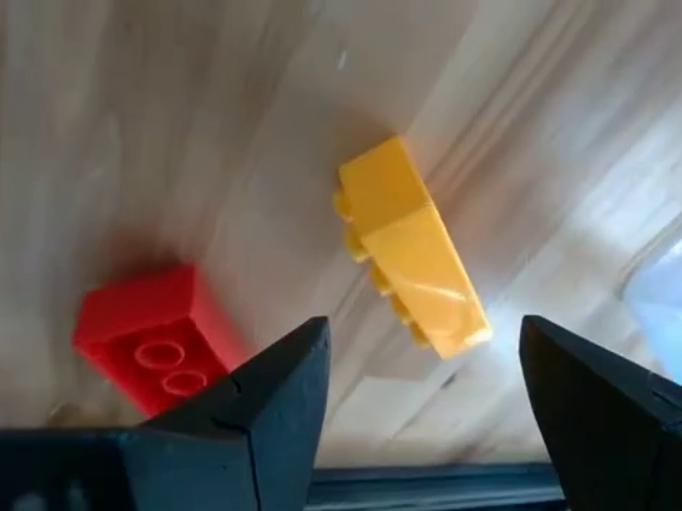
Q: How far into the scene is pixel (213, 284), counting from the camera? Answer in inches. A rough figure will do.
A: The distance from the camera to pixel (213, 284) is 6 inches.
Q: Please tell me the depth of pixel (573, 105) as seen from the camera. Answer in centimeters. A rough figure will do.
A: The depth of pixel (573, 105) is 13 centimeters.
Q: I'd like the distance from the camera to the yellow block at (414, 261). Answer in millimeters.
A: The yellow block at (414, 261) is at a depth of 119 millimeters.
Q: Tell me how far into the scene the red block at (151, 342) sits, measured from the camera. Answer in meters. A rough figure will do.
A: Looking through the camera, the red block at (151, 342) is about 0.13 meters away.
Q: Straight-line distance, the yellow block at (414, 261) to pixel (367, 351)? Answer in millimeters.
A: A straight line from the yellow block at (414, 261) to pixel (367, 351) would be 86 millimeters long.
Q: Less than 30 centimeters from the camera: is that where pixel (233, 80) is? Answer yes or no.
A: yes
